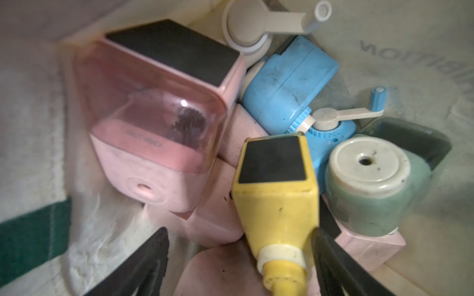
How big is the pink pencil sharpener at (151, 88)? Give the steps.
Physical size ≈ 8.8 cm
Edges: (117, 189), (175, 22)
Apparent size = √((175 − 117)² + (189 − 22)²) = 177 px
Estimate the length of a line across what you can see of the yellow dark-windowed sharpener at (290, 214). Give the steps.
Physical size ≈ 4.2 cm
Edges: (241, 221), (318, 211)
Apparent size = √((318 − 241)² + (221 − 211)²) = 78 px
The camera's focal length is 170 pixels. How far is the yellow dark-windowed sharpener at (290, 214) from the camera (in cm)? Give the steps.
Depth = focal length × physical size / apparent size = 170 × 4.2 / 78 = 9.2 cm
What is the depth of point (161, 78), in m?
0.065
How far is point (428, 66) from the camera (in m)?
0.108
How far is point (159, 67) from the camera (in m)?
0.066
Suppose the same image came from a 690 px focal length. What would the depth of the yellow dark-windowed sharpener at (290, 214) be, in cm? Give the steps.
Depth = focal length × physical size / apparent size = 690 × 4.2 / 78 = 37.2 cm
